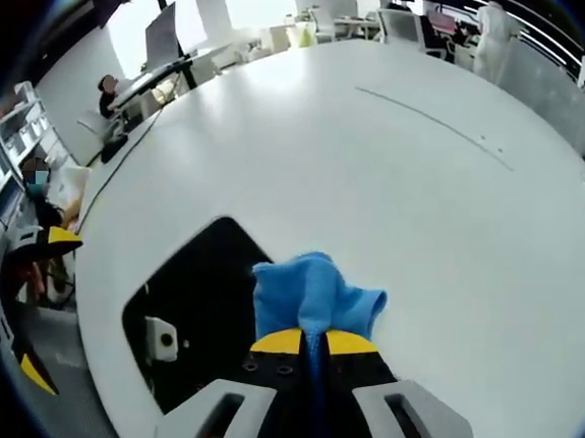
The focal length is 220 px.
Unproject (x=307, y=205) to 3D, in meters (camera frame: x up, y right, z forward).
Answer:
(0.012, 0.013, 0.188)

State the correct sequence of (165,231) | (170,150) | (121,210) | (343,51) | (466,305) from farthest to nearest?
1. (343,51)
2. (170,150)
3. (121,210)
4. (165,231)
5. (466,305)

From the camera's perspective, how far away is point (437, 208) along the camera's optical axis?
0.164 metres

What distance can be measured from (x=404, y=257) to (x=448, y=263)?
0.130 ft

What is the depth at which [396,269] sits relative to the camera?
0.466 ft

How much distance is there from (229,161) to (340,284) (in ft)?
0.648

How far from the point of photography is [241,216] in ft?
0.632

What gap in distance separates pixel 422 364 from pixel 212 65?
91.96 inches

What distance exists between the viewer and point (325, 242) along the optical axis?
0.542 feet

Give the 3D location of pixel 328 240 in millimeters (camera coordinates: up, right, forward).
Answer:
(-17, 28, 165)

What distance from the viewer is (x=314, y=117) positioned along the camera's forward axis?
0.904 ft

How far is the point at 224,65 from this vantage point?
3747mm

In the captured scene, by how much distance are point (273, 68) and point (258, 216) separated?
1.640 ft

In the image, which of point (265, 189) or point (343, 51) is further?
point (343, 51)

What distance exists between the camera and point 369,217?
17.1 cm

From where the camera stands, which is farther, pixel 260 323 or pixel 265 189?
pixel 265 189

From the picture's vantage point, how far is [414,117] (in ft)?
0.836

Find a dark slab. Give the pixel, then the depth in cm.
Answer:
(193,311), 14.4 cm
